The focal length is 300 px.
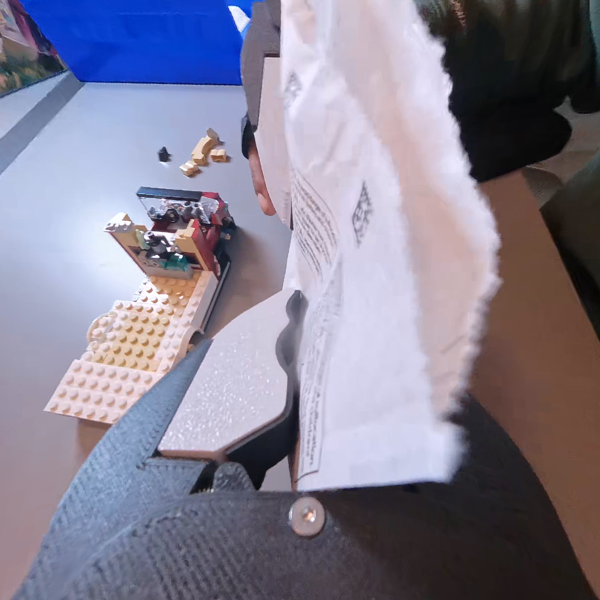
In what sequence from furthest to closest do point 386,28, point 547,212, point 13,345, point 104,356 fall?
point 547,212
point 13,345
point 104,356
point 386,28

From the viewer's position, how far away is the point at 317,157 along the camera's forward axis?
0.255 ft

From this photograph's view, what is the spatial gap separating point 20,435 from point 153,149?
314mm

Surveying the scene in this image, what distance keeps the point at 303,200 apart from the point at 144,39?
484 millimetres

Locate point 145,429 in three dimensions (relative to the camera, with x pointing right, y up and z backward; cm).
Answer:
(-3.5, -3.0, -6.8)

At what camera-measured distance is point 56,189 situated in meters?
0.33

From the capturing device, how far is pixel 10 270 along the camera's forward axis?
27.2 cm

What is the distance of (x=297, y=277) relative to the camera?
146 mm

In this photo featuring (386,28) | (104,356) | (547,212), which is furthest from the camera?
(547,212)

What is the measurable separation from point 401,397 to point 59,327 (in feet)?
0.91

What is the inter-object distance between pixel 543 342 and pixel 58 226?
423 mm

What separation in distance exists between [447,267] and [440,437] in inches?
0.83

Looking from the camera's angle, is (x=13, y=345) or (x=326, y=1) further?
(x=13, y=345)

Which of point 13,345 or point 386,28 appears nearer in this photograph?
point 386,28

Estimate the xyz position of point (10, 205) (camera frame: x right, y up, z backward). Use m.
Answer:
(-0.300, 0.097, -0.325)

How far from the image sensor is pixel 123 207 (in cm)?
30.9

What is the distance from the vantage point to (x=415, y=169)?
4.1 centimetres

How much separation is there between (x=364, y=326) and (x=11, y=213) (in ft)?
1.35

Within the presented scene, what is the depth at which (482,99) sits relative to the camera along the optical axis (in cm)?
28.5

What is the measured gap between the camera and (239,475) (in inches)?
2.27

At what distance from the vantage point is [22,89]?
19.11 inches

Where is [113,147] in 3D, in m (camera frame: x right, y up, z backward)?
(-0.221, 0.181, -0.374)

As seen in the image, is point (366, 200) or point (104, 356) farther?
point (104, 356)
